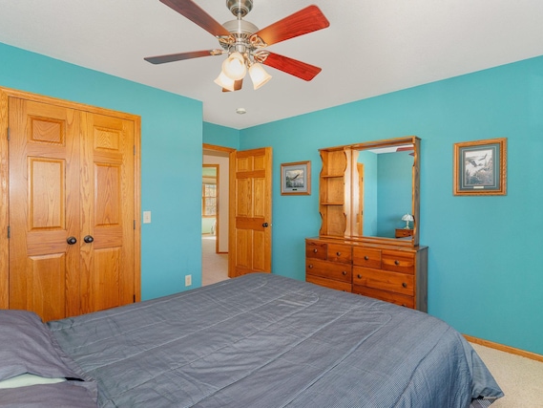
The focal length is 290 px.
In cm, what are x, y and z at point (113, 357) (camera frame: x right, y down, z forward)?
(-65, 63, 118)

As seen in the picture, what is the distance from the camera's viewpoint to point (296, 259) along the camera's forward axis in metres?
4.23

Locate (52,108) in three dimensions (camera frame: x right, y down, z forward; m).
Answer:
(-1.95, -0.85, 2.57)

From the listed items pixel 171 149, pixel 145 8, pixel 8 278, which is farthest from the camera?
pixel 171 149

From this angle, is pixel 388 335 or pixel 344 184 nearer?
pixel 388 335

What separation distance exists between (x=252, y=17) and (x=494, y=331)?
333 cm

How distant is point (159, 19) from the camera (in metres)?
2.00

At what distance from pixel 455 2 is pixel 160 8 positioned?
6.12 ft

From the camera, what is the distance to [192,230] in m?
3.60

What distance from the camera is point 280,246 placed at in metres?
4.45

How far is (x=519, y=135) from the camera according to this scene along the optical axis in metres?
2.53

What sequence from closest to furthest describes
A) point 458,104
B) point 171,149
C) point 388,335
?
point 388,335 → point 458,104 → point 171,149

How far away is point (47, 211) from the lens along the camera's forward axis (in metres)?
2.55

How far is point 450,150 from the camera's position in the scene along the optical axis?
9.50 feet

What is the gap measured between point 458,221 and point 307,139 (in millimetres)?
2128

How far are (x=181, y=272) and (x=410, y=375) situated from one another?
9.43ft

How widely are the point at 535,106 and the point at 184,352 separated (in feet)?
10.6

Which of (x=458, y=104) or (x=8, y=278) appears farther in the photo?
(x=458, y=104)

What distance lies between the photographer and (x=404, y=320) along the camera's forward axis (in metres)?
1.53

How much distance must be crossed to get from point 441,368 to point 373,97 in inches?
117

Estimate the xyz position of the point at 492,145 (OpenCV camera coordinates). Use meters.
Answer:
(2.02, -0.53, 2.64)

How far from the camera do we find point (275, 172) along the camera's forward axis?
4.54 metres
